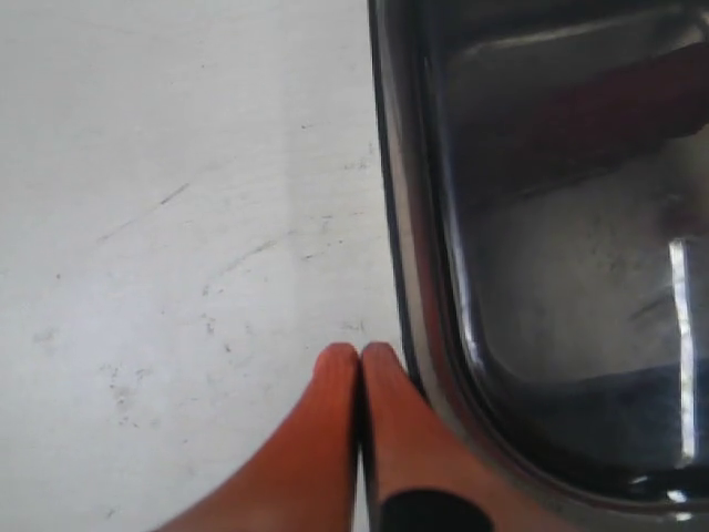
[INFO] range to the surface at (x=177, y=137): 0.19 metres
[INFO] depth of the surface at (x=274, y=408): 0.18 metres
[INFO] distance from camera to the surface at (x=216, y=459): 0.18 metres
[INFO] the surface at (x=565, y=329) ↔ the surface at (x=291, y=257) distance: 0.09 metres
